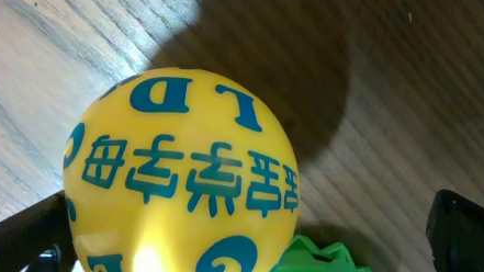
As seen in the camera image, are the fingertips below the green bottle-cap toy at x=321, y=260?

No.

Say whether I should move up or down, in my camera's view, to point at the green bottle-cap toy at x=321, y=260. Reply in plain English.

As shown by the wrist cam, the gripper reaches the green bottle-cap toy at x=321, y=260 in aim by moving down.

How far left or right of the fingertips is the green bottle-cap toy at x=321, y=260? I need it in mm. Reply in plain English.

The off-center distance of the green bottle-cap toy at x=321, y=260 from the gripper centerline is 27 mm to the right.

